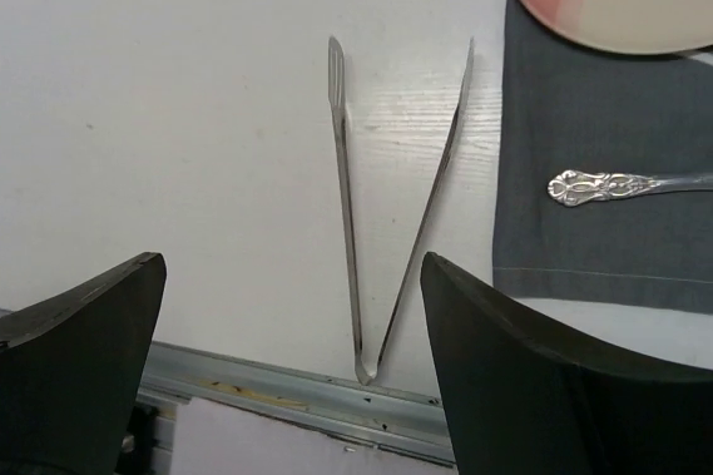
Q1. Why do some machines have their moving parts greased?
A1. Grease reduces friction and wear between parts that rub against each other.

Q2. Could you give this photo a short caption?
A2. Metal tongs lie open on a white surface between two dark gripper fingers.

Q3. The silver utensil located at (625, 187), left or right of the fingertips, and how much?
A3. right: 22.2 cm

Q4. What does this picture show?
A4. A view between two dark gripper fingers shows open metal tongs on a white surface, with an ornate silver utensil handle and part of a plate on a dark grey cloth to the right.

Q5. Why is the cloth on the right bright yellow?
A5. The cloth on the right isn't yellow; it is dark grey.

